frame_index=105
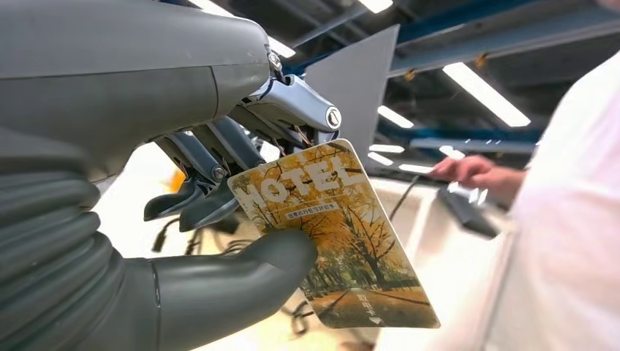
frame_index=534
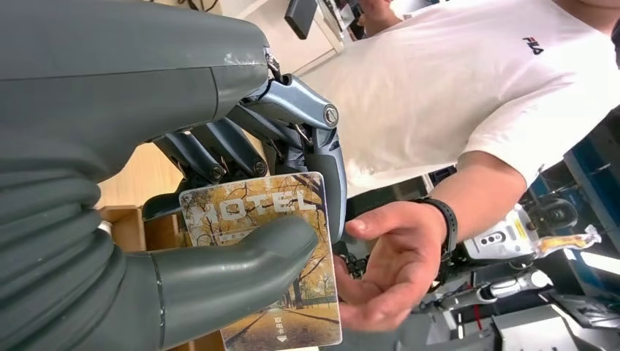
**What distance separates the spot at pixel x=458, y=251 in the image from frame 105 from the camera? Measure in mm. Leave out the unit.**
414

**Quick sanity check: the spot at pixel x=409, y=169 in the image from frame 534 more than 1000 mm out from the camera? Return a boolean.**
False

